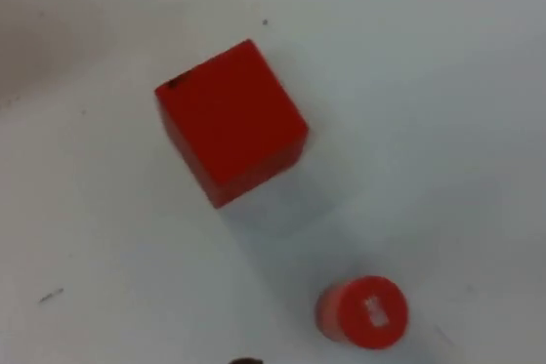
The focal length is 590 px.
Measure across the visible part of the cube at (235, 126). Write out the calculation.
Actual size ≈ 6.2 cm
Edge pixels: (200, 65), (267, 180)
Size in the image = √((267 − 200)² + (180 − 65)²) = 133 px
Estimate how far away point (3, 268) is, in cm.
27.1
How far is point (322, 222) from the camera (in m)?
0.29
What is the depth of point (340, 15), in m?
0.32
